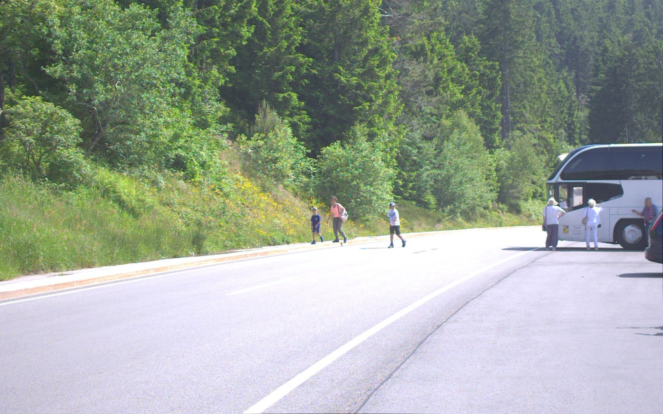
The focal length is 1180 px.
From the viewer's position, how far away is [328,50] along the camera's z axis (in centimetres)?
6587

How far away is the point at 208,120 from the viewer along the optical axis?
151ft

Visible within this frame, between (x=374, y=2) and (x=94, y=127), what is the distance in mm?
34964

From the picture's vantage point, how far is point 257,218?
43577 millimetres

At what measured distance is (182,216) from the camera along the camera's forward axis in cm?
3772

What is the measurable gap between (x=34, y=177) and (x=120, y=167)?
6190 millimetres

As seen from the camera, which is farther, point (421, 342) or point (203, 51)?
point (203, 51)

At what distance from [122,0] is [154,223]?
9.08 m

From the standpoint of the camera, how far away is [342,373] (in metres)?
10.3

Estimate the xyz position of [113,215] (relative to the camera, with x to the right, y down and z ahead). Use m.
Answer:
(-5.89, 0.35, 32.25)

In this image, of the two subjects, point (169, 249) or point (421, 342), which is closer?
point (421, 342)

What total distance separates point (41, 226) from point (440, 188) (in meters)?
49.7

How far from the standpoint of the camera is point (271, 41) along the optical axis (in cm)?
6354

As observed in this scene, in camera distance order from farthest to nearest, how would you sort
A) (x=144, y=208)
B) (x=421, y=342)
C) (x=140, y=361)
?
(x=144, y=208) → (x=421, y=342) → (x=140, y=361)

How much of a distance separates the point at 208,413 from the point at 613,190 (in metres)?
31.4

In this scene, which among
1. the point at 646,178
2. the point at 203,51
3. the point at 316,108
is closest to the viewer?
the point at 646,178

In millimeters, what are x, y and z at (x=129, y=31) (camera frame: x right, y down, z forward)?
(-6406, -5474, 37932)

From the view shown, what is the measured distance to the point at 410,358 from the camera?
11058 millimetres

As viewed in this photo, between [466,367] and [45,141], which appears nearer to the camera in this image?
[466,367]

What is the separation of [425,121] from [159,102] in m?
43.5

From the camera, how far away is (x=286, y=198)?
50.5 metres

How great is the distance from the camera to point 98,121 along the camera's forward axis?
38400 mm

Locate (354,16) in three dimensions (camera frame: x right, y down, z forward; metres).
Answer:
(1.41, -10.41, 66.56)
